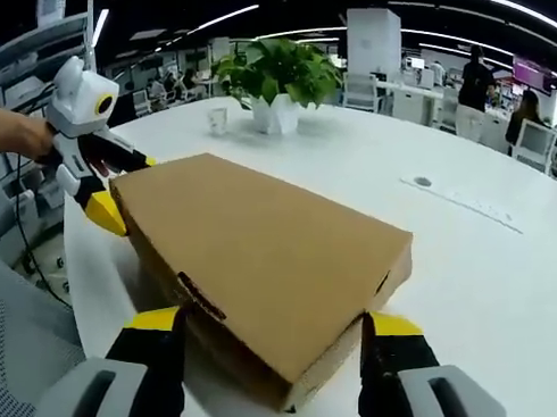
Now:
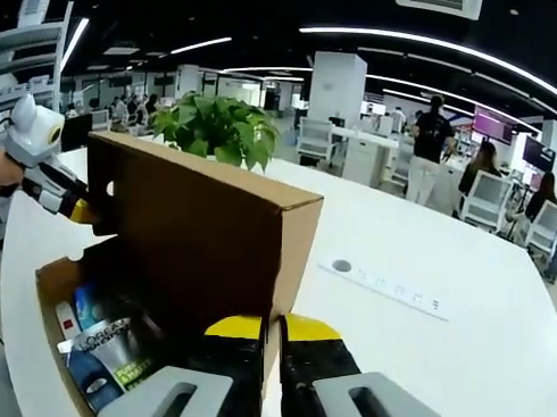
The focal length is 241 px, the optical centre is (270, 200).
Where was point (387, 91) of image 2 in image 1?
[423, 45]
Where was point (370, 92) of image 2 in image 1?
[406, 47]
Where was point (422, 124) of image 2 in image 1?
[465, 72]
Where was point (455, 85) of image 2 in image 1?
[490, 37]
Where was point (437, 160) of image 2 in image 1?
[482, 109]
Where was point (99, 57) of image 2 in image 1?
[126, 44]
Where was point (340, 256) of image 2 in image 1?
[419, 174]
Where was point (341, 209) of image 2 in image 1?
[407, 142]
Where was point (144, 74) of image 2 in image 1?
[175, 53]
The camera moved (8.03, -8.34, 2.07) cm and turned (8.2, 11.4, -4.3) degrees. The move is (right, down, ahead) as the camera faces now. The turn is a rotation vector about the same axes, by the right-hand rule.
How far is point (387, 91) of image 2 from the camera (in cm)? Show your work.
Same point in image 1: (423, 45)
Lens distortion: too large to triangulate
Estimated depth ≈ 531.0 cm
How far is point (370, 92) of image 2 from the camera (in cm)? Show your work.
Same point in image 1: (406, 47)
Lens distortion: too large to triangulate
Estimated depth ≈ 552.3 cm
